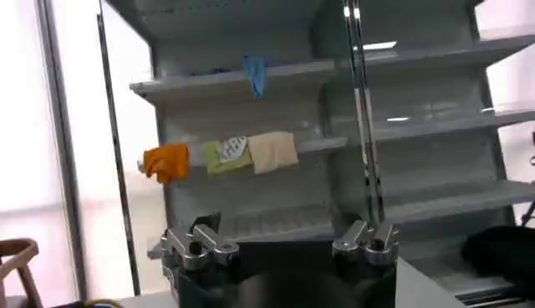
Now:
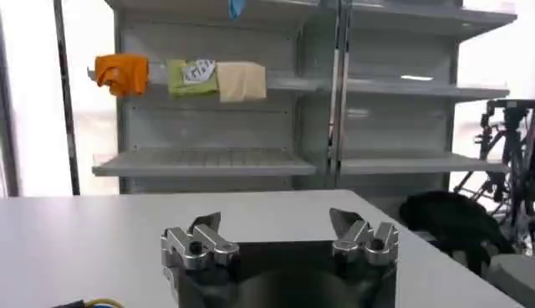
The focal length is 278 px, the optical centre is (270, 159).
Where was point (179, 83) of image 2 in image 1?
[216, 162]
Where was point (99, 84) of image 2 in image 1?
[148, 175]
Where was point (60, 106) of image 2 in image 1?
[116, 193]
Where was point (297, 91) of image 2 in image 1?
[326, 150]
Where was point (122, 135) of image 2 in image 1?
[170, 212]
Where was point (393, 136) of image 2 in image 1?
[435, 172]
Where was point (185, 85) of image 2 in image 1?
[221, 164]
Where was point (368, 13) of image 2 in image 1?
[382, 65]
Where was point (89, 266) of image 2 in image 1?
out of view
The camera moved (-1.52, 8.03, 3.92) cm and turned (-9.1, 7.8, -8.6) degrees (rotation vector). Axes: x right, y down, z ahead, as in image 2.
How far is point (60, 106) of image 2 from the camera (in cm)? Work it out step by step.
In image 1: (116, 193)
Lens distortion: small
With the camera's turn undone = (116, 193) rotated by (9.1, -7.8, 8.6) degrees = (62, 121)
Parallax in y = 121 − 106 = 15 px
Pixels from centre = 121 − 159 = -38 px
Depth = (focal length × move down − pixels from centre × move ahead) ÷ parallax = (278 × 8.03 − (-38) × 3.92) ÷ 15 = (2232.34 − (-148.96)) ÷ 15 = 2381.3 ÷ 15 = 158.8 cm
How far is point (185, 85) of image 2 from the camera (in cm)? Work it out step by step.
In image 1: (221, 164)
Lens distortion: small
With the camera's turn undone = (221, 164) rotated by (9.1, -7.8, 8.6) degrees = (183, 108)
Parallax in y = 108 − 85 = 23 px
Pixels from centre = 108 − 159 = -51 px
Depth = (focal length × move down − pixels from centre × move ahead) ÷ parallax = (278 × 8.03 − (-51) × 3.92) ÷ 23 = (2232.34 − (-199.92)) ÷ 23 = 2432.26 ÷ 23 = 105.8 cm
